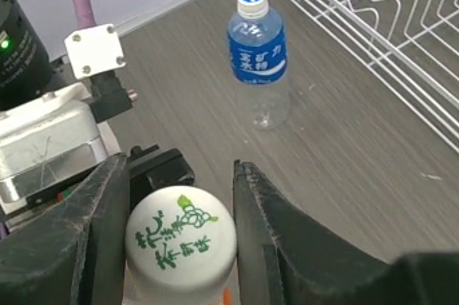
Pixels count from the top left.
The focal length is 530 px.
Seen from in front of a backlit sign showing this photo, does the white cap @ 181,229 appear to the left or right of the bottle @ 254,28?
left

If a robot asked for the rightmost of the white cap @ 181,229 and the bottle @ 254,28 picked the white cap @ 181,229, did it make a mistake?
yes

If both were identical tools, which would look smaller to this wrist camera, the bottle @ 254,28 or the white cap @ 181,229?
the bottle

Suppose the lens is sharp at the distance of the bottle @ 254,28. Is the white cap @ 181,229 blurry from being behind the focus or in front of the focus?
in front of the focus

